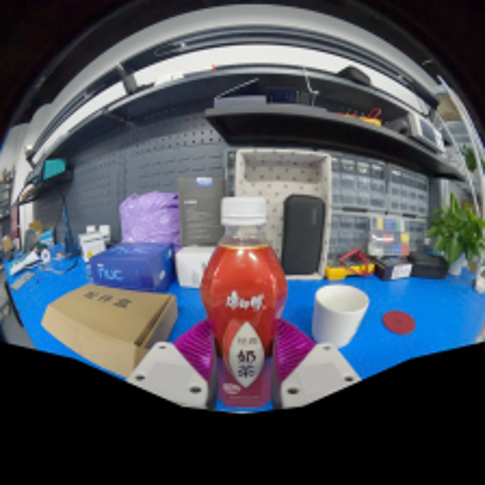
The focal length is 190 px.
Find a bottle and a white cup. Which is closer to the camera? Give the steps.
Bottle: pixel (243, 284), depth ≈ 9.5 cm
White cup: pixel (338, 312), depth ≈ 21.2 cm
Comparison: 9.5 < 21.2
Answer: bottle
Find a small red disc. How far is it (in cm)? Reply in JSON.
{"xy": [392, 321], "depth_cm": 26.4}
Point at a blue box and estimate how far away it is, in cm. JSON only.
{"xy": [139, 267], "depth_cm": 36.2}
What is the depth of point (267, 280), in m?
0.096
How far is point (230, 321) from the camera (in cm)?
10.0
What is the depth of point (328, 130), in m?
0.467
